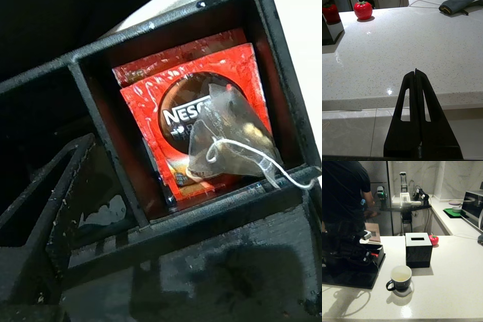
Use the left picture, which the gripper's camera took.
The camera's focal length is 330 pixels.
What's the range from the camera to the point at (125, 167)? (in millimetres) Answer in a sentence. The camera sees the point at (125, 167) at a depth of 147 millimetres.
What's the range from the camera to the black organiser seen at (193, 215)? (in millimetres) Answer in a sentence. The camera sees the black organiser seen at (193, 215) at a depth of 145 millimetres.
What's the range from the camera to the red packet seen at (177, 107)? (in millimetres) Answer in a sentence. The camera sees the red packet seen at (177, 107) at a depth of 161 millimetres.
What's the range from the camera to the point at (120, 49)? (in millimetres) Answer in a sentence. The camera sees the point at (120, 49) at a depth of 140 millimetres.
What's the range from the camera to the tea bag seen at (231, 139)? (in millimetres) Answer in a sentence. The camera sees the tea bag seen at (231, 139) at a depth of 152 millimetres.
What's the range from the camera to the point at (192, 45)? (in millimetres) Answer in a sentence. The camera sees the point at (192, 45) at a depth of 152 millimetres.
